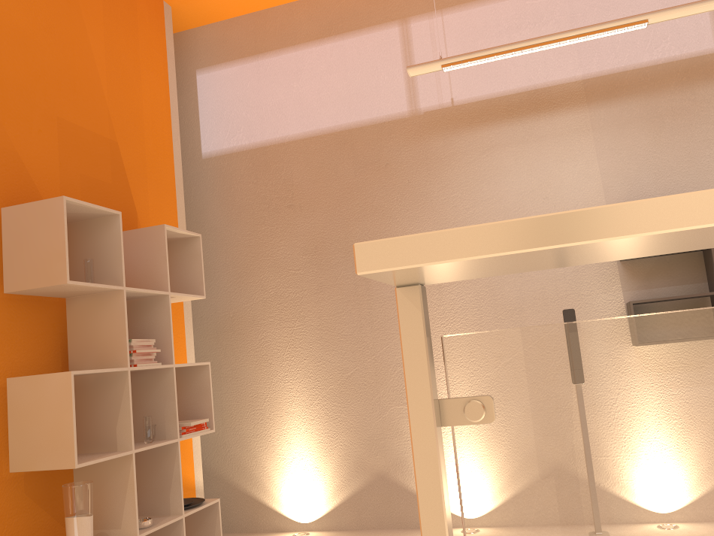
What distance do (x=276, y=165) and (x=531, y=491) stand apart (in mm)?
4425

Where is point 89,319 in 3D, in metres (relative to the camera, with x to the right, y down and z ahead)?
(-1.35, 0.26, 3.38)

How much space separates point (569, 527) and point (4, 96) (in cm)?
343

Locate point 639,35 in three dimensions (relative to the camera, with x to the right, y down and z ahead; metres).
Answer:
(1.81, -1.49, 4.26)

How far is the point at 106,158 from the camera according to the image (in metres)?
3.99

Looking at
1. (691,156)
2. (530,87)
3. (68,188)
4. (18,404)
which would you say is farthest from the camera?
(530,87)

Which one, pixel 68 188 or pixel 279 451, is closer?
pixel 68 188

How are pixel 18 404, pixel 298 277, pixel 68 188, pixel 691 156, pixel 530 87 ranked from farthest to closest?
pixel 298 277 > pixel 530 87 > pixel 691 156 > pixel 68 188 > pixel 18 404

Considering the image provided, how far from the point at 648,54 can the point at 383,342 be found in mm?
2530

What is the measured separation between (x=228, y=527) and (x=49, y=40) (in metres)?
3.38

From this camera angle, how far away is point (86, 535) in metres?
3.01

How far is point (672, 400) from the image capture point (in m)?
0.68

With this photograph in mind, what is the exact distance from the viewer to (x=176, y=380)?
407 centimetres

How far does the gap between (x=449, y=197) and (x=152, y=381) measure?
2.24 m

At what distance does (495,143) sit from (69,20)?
8.90ft

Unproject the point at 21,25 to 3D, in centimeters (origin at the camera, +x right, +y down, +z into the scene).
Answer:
(-173, -125, 347)

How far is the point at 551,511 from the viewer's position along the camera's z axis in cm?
71

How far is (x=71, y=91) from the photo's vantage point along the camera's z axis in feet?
12.4

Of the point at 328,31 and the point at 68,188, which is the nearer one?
the point at 68,188

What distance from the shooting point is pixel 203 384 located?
13.1 feet

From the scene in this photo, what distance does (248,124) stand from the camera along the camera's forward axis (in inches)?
199

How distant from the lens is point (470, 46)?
459 cm

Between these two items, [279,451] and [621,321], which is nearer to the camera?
[621,321]
